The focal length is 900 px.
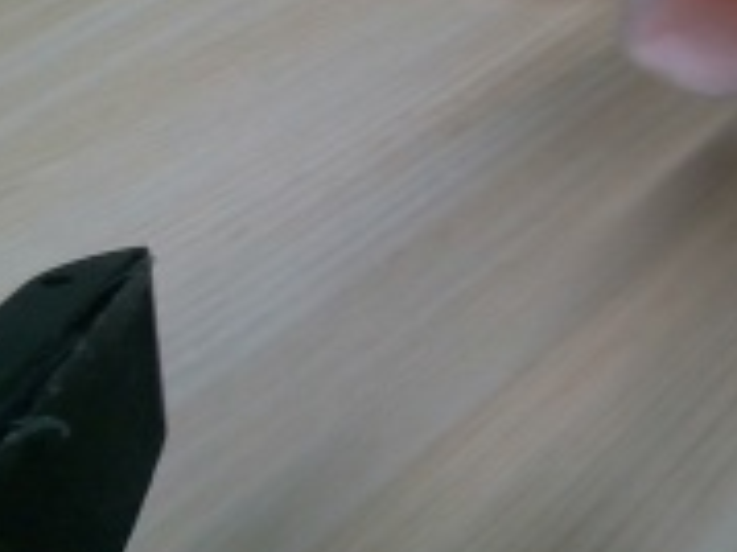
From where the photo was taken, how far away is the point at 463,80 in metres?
0.167

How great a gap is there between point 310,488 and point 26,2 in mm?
102

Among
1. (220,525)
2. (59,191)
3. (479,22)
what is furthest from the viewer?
(479,22)

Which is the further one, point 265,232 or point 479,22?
point 479,22

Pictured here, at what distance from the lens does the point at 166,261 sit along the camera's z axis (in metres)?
0.142

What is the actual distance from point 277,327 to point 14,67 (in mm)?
66

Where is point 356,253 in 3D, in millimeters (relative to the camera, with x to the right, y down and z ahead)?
(-2, -4, 147)

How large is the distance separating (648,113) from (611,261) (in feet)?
0.119

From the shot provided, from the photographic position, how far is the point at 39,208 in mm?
145

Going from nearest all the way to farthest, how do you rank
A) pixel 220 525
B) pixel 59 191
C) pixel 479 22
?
pixel 220 525 < pixel 59 191 < pixel 479 22

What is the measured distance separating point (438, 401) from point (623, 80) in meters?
0.079

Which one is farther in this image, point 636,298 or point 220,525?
point 636,298

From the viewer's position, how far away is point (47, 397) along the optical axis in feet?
0.237

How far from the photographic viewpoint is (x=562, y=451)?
0.439 feet

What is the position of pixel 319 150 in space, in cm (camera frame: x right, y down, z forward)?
(-0.8, -2.2, 15.6)

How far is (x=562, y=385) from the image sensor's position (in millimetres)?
139

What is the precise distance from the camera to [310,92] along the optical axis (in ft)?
0.531

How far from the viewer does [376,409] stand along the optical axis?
13.4 centimetres

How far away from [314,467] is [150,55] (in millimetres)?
80

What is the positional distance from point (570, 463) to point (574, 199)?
1.91 inches

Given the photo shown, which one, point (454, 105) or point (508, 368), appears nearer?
point (508, 368)

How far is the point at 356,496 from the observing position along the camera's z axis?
5.03 inches

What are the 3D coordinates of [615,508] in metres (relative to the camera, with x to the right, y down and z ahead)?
(0.037, 0.034, 0.130)
